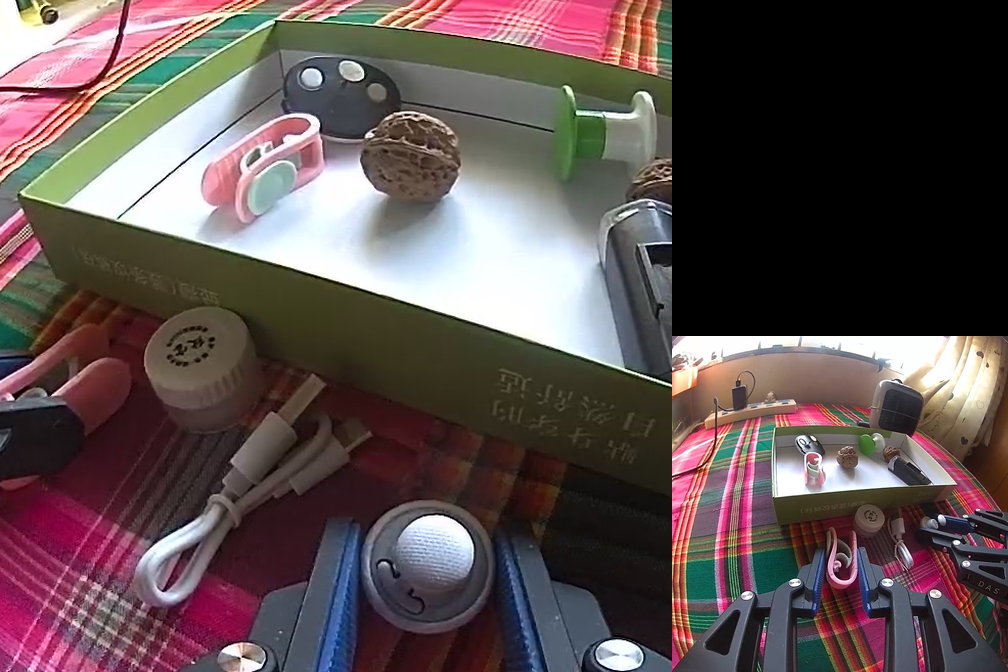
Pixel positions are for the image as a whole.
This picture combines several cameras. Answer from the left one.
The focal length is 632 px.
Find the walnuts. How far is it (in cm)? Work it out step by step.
Position in the image: (411, 154)
Edges: (362, 147), (460, 168)
Apparent size = sqrt((460 - 362)^2 + (168 - 147)^2) = 100 px
True size ≈ 3.1 cm
Depth = focal length * true size / apparent size = 632 * 3.1 / 100 = 19.6 cm
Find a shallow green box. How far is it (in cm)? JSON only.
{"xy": [406, 318], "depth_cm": 12.4}
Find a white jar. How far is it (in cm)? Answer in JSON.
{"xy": [203, 369], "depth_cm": 13.7}
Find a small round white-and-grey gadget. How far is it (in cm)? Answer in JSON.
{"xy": [427, 565], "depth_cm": 9.8}
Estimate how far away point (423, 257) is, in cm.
18.5
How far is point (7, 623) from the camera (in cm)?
11.5
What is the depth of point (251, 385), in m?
0.147
